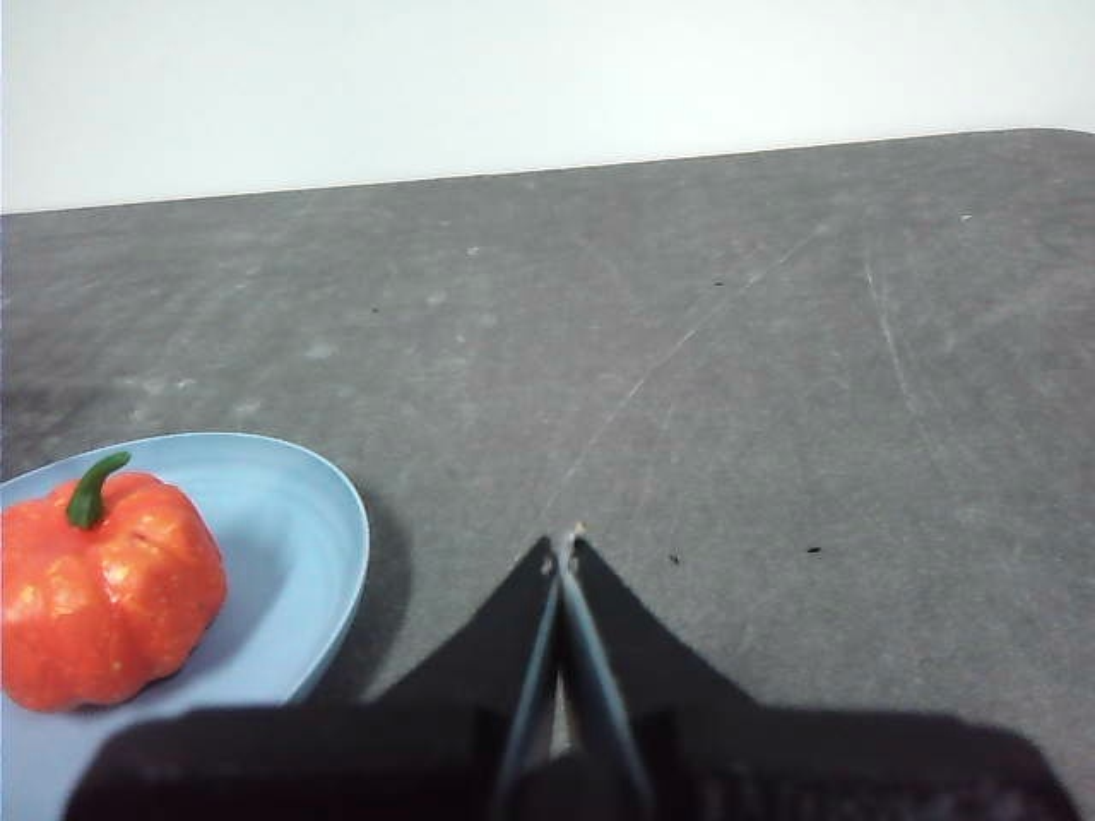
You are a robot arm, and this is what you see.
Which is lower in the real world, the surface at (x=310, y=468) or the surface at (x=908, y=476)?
The surface at (x=908, y=476).
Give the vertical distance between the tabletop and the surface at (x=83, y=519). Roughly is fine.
2 in.
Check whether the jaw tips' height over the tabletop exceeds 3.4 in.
Yep.
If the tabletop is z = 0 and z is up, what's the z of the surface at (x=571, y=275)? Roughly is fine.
0 in.
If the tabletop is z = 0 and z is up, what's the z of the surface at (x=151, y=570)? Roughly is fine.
2 in.
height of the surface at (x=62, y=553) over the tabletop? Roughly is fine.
2 in.
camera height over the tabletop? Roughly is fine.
8 in.
